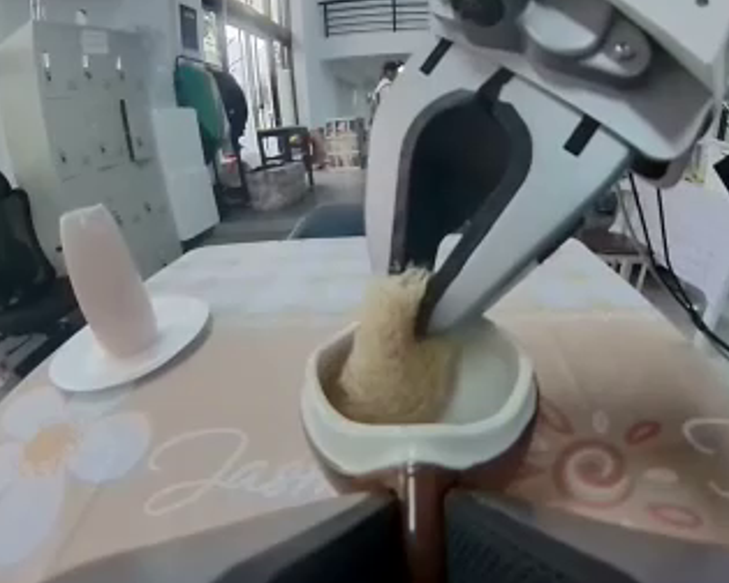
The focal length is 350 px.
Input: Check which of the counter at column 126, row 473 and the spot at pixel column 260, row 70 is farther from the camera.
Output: the spot at pixel column 260, row 70
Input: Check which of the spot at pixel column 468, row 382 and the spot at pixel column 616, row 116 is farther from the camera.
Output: the spot at pixel column 468, row 382
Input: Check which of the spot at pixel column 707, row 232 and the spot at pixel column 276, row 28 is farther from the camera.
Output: the spot at pixel column 276, row 28
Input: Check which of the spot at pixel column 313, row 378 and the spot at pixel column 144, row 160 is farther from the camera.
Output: the spot at pixel column 144, row 160
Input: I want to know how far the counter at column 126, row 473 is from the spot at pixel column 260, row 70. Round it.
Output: around 518 cm
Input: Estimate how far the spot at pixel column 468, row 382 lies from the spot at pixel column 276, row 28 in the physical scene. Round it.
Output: around 561 cm
